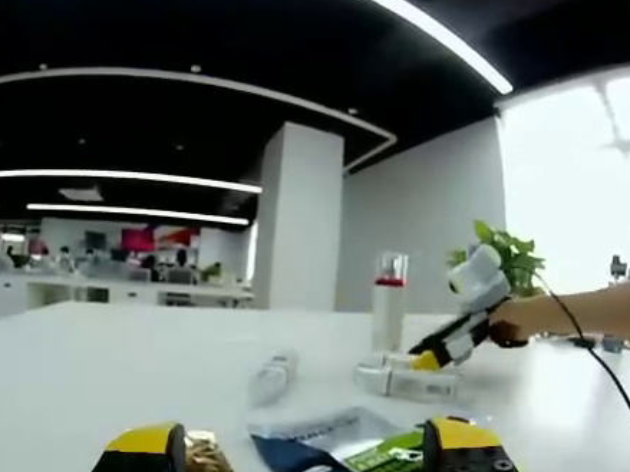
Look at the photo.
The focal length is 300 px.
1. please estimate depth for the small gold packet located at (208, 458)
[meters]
Its depth is about 0.142 meters.
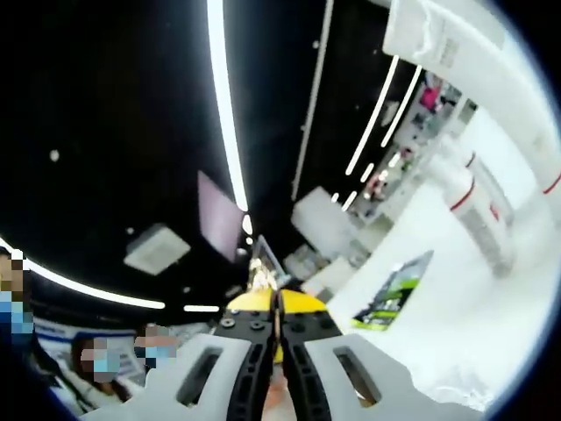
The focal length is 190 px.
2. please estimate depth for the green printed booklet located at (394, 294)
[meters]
Its depth is about 0.235 meters.
